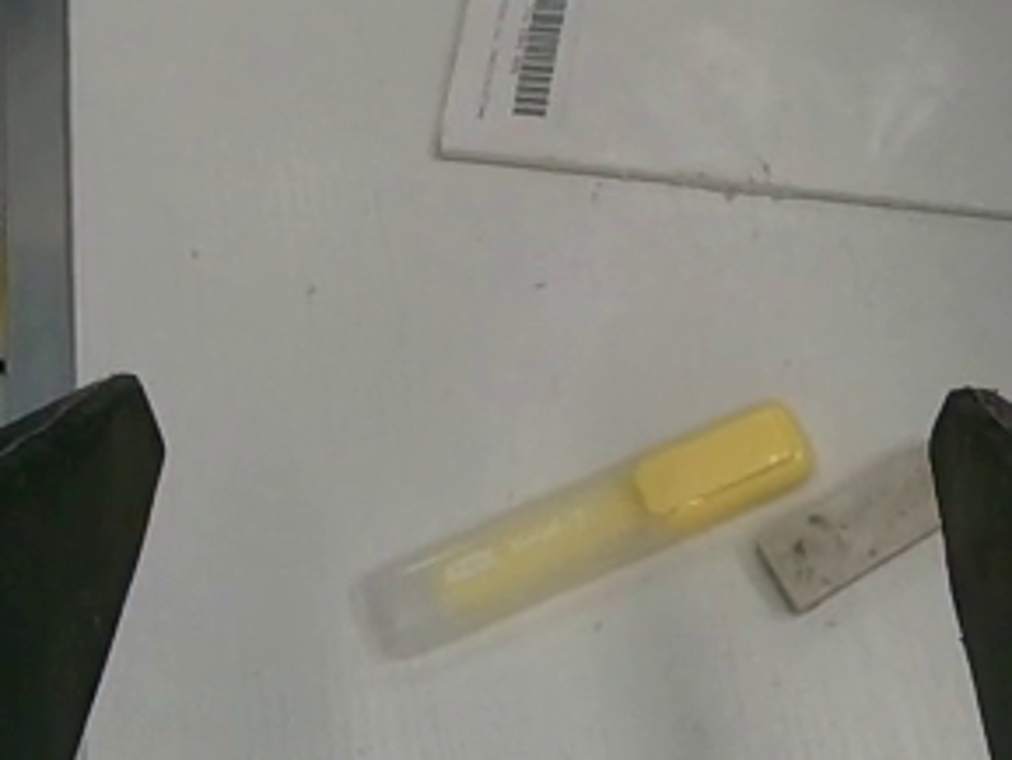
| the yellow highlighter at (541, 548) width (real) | 0.9 in |
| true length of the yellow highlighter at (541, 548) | 4.8 in |
